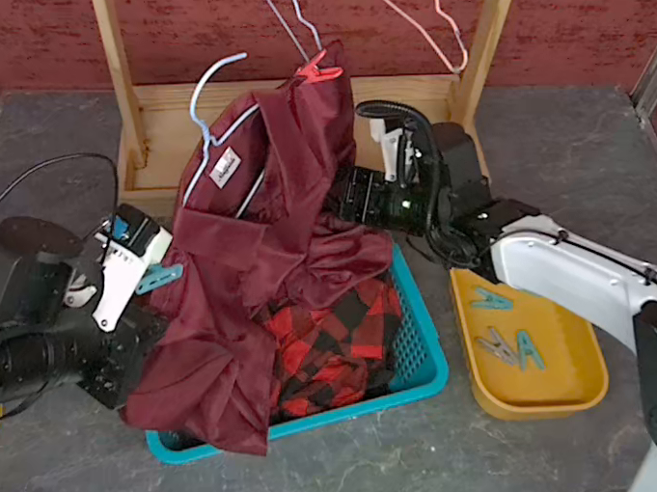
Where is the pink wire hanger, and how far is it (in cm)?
(459, 71), 78.5 cm
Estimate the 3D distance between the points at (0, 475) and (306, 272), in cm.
43.7
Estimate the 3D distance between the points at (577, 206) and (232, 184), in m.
0.69
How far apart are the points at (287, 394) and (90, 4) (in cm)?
53.0
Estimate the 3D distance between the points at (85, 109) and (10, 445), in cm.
56.8
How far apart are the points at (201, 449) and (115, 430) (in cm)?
17.4
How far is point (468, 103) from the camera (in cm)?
105.3
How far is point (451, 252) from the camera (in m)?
0.70
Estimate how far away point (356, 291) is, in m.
0.83
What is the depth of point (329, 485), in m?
0.83
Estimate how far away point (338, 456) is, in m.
0.85
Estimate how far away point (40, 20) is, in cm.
114.2
